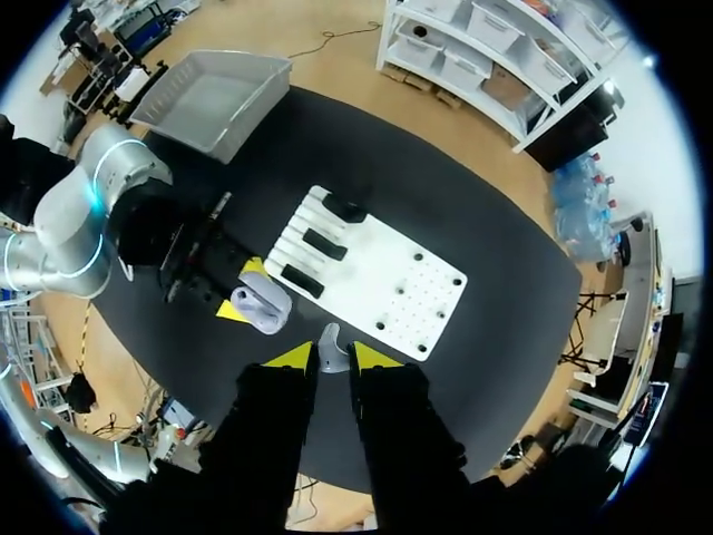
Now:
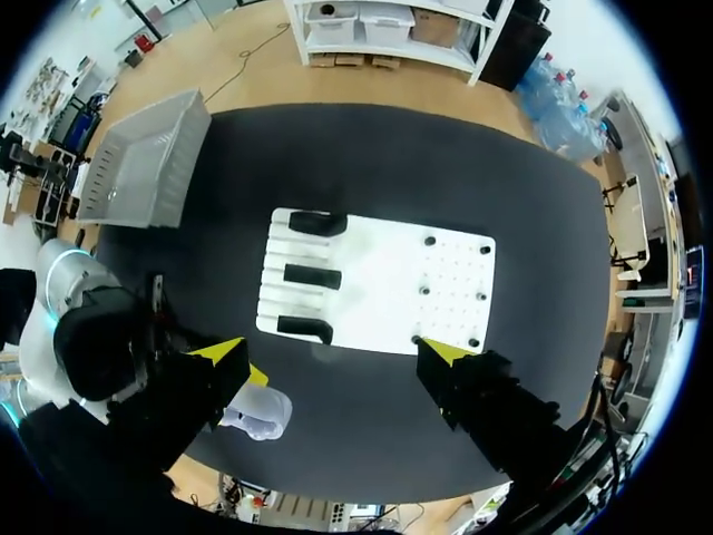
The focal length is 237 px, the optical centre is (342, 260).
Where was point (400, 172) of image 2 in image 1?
[418, 198]
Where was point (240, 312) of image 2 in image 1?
[253, 251]
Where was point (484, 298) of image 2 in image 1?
[442, 316]
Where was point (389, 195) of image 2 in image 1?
[402, 212]
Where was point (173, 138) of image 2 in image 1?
[257, 93]
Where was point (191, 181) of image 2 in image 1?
[252, 132]
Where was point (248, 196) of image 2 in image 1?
[297, 166]
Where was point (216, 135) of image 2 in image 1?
[285, 103]
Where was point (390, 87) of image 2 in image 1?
[442, 122]
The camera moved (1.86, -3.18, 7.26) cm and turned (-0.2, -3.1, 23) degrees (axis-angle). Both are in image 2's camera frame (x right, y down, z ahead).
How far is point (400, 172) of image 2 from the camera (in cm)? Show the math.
In image 1: (418, 198)
Lens distortion: small
Corrected for the turn = (418, 198) rotated by (0.2, 3.1, -23) degrees = (401, 168)
Shift in y = 168 - 172 = -4 px, too small to triangulate
Estimated depth ≈ 29.0 cm
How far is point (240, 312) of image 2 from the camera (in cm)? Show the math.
In image 1: (253, 251)
Lens distortion: too large to triangulate
Estimated depth ≈ 28.7 cm
